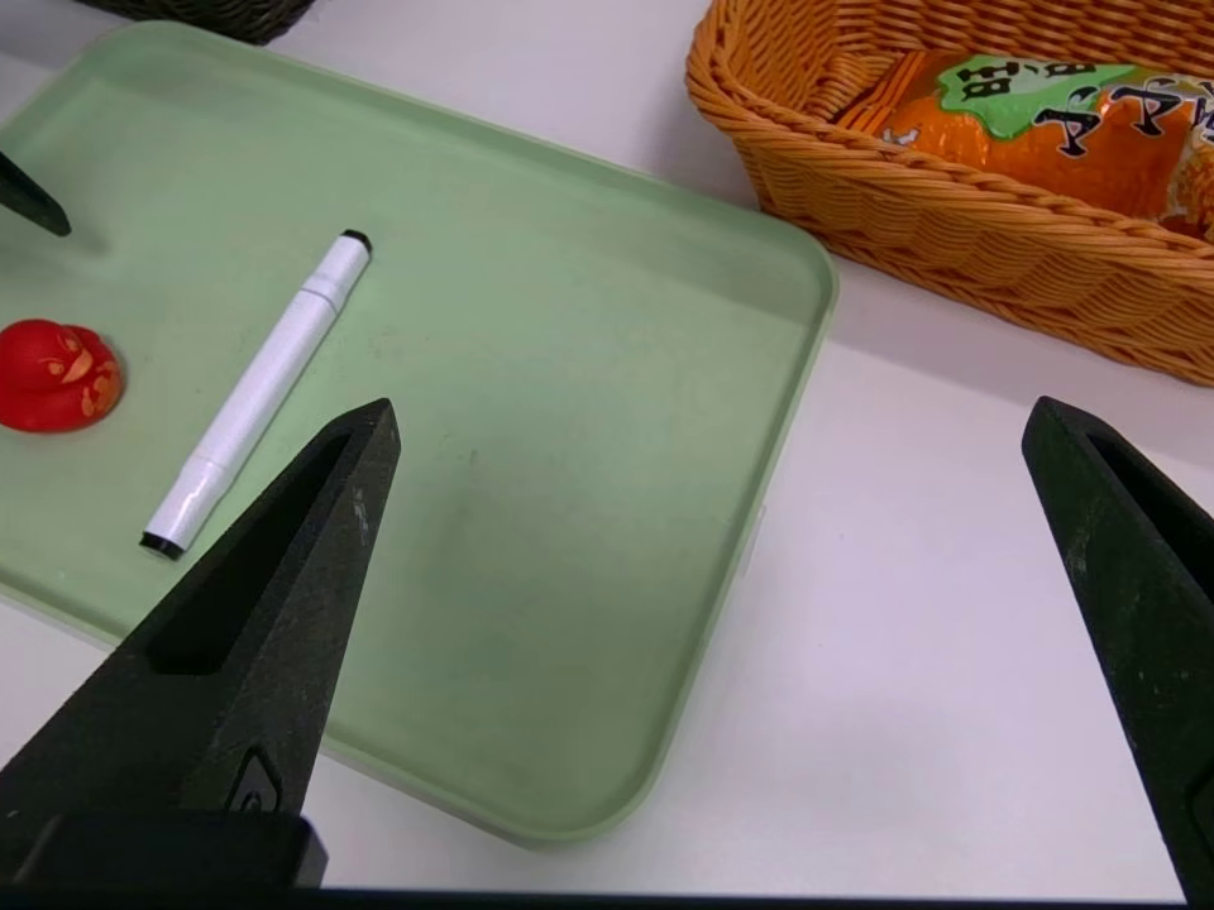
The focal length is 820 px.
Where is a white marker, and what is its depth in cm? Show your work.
Pixel: (262, 387)
Opposite edges: (157, 551), (362, 233)
Span in pixels = sqrt((362 - 157)**2 + (551 - 233)**2) = 378 px
Real span ~ 15.0 cm
Distance from the camera = focal length * real span / span in pixels = 820 * 15.0 / 378 = 32.5 cm
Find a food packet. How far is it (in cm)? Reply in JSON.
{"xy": [1172, 149], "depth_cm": 30.0}
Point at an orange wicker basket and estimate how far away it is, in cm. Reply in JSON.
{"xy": [1184, 307], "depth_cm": 29.5}
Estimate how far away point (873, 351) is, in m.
0.349
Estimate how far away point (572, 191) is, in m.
0.380
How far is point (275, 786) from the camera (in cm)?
7.6
